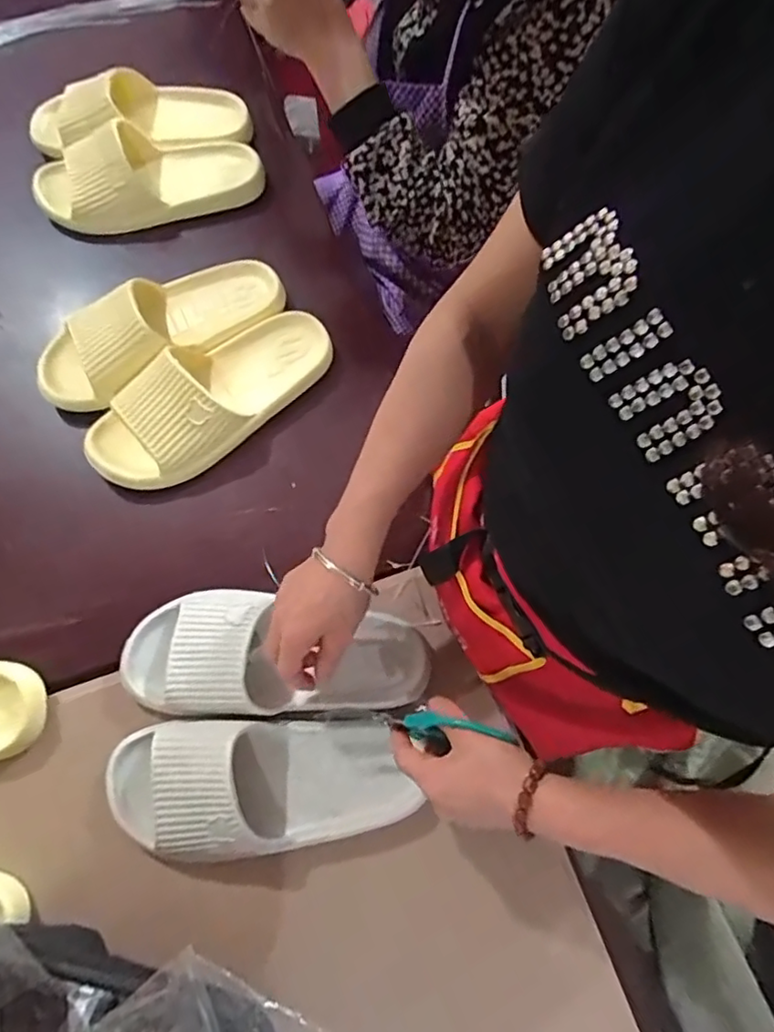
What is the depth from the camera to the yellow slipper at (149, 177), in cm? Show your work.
Opposite edges: (33, 197), (252, 148)
Real span across the line of sight ≈ 25.8 cm
Span in pixels = √((252 - 33)² + (197 - 148)²) = 224 px
Focal length ≈ 600 px
Distance from the camera = focal length × real span / span in pixels = 600 × 25.8 / 224 = 69.1 cm
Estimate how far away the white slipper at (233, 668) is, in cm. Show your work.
Opposite edges: (119, 659), (429, 649)
Real span across the line of sight ≈ 26.4 cm
Span in pixels = √((429 - 119)² + (659 - 649)²) = 310 px
Distance from the camera = focal length × real span / span in pixels = 600 × 26.4 / 310 = 51.1 cm
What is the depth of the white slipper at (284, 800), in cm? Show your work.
Opposite edges: (105, 790), (422, 792)
Real span across the line of sight ≈ 25.0 cm
Span in pixels = √((422 - 105)² + (792 - 790)²) = 317 px
Distance from the camera = focal length × real span / span in pixels = 600 × 25.0 / 317 = 47.3 cm
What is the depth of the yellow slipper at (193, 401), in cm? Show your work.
Opposite edges: (103, 478), (307, 312)
Real span across the line of sight ≈ 26.5 cm
Span in pixels = √((307 - 103)² + (478 - 312)²) = 263 px
Distance from the camera = focal length × real span / span in pixels = 600 × 26.5 / 263 = 60.5 cm
